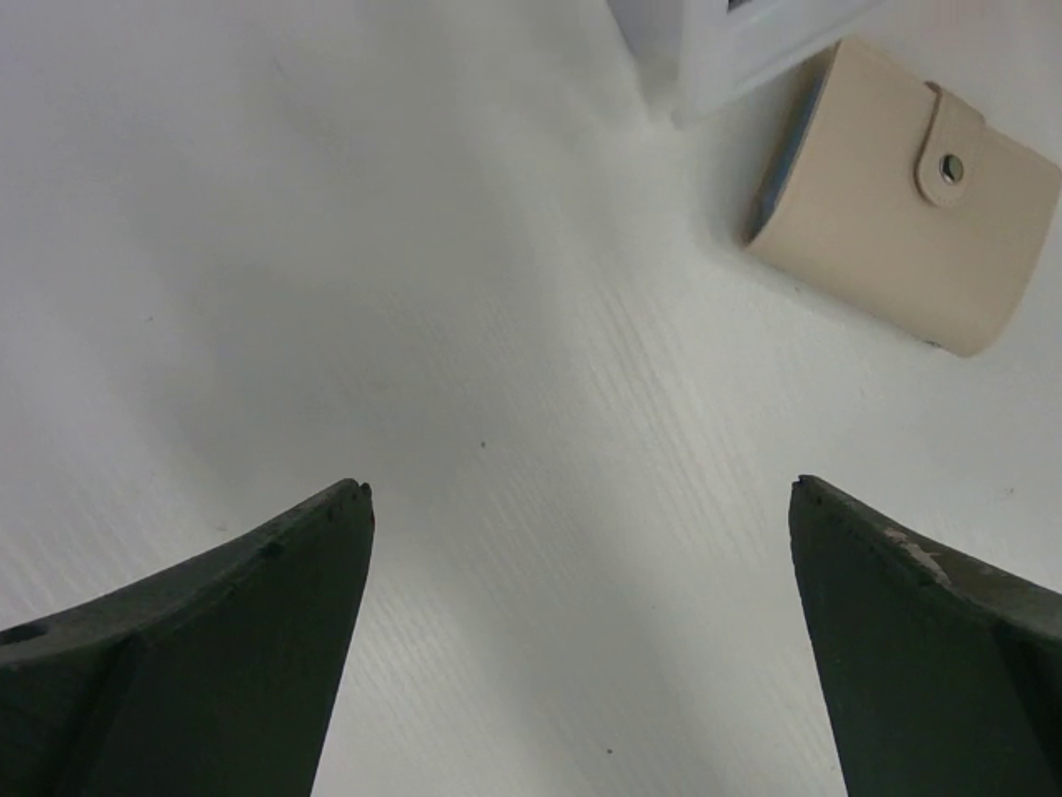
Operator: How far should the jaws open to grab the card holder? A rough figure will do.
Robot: 75mm
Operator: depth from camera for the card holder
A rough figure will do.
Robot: 232mm
